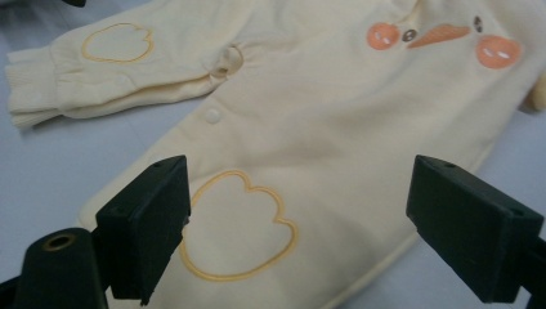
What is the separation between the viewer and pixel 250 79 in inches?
7.49

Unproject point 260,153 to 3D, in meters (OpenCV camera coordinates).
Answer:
(-0.007, 0.000, 0.167)

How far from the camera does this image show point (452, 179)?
0.250 feet

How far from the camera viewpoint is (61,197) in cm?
17.3

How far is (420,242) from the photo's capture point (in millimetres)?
144

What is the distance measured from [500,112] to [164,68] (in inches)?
8.90

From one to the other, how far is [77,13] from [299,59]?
0.258 meters

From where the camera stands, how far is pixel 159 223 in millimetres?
74

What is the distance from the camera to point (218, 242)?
14.4cm

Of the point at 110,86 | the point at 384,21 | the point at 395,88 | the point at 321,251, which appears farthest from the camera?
the point at 384,21

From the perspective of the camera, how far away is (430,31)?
21.3 cm

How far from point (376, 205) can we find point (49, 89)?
23.2 cm

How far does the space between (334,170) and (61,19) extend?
325 mm

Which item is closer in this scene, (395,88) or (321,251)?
(321,251)

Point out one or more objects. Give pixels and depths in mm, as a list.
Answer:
- stitched heart (238, 225): 149 mm

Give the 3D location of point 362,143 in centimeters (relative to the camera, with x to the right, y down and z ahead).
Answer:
(5.5, -0.6, 17.2)

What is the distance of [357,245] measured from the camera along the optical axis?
0.145 meters

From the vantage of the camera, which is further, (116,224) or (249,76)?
(249,76)
